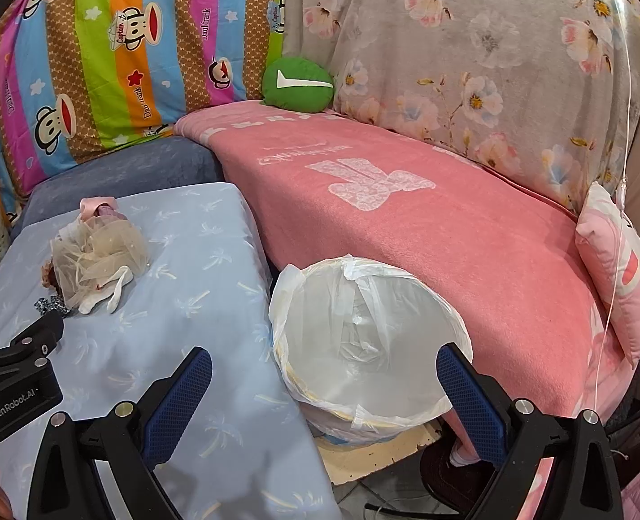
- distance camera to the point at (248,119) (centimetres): 96.1
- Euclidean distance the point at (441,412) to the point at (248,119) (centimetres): 108.9
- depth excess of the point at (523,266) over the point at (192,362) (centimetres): 31.0
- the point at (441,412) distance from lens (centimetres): 22.9
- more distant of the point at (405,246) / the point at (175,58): point at (175,58)
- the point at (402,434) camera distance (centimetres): 42.8
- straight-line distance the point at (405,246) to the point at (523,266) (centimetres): 23.7
